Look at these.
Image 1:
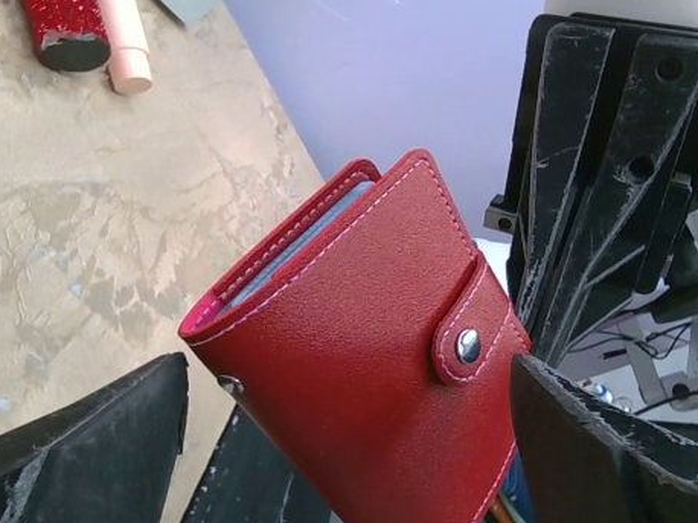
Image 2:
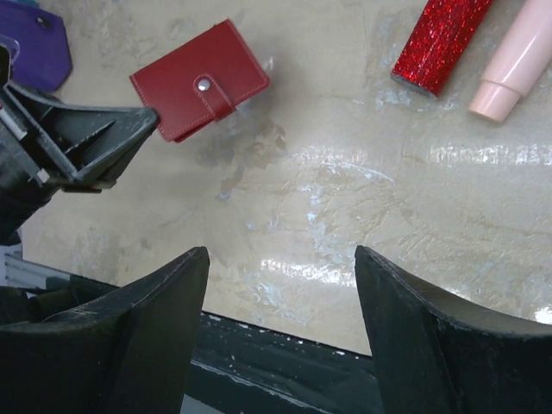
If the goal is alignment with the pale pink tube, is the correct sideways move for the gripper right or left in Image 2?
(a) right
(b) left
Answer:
(a)
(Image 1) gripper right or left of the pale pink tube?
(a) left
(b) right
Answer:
(b)
